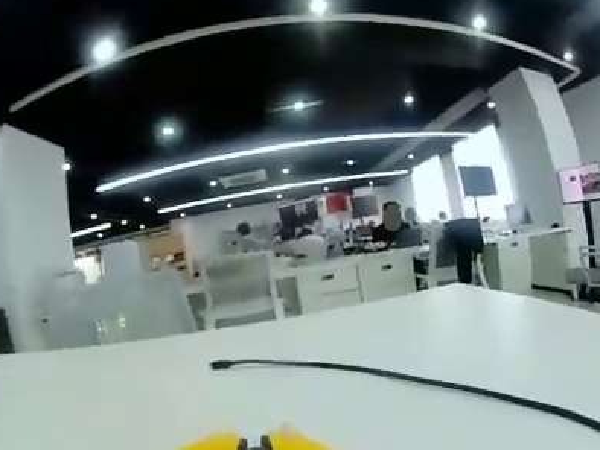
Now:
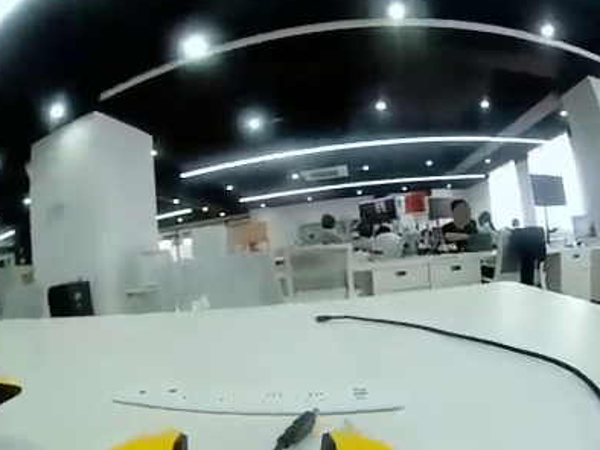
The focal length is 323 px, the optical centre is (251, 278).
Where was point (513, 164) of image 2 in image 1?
[438, 158]
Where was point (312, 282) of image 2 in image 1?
[233, 292]
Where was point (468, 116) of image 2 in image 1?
[391, 112]
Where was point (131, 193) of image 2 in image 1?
[44, 211]
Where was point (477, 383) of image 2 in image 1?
out of view
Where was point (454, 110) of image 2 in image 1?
[377, 107]
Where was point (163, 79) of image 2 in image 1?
[73, 88]
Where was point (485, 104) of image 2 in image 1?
[409, 99]
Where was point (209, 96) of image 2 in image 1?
[122, 104]
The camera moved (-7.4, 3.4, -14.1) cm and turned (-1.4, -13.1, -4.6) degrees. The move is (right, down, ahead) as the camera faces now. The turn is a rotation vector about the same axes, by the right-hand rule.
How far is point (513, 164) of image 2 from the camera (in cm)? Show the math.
Same point in image 1: (438, 158)
Lens distortion: too large to triangulate
Estimated depth ≈ 436.8 cm
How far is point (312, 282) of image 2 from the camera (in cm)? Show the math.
Same point in image 1: (233, 292)
Lens distortion: small
Without the rotation = (233, 292) rotated by (1.4, 13.1, 4.6) degrees = (307, 286)
Disparity in x = 307 - 312 = -5 px, too small to triangulate
Estimated depth ≈ 213.6 cm
